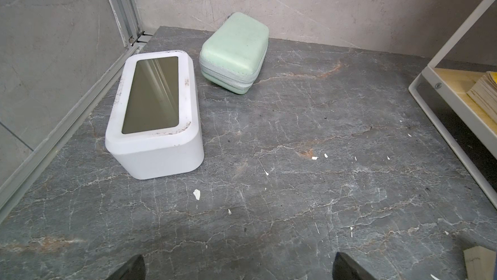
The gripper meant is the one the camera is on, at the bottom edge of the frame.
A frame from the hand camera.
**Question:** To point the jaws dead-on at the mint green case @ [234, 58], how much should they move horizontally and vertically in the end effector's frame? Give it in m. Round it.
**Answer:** left by 0.00, up by 0.09

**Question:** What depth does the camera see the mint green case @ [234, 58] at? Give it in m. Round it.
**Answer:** 0.23

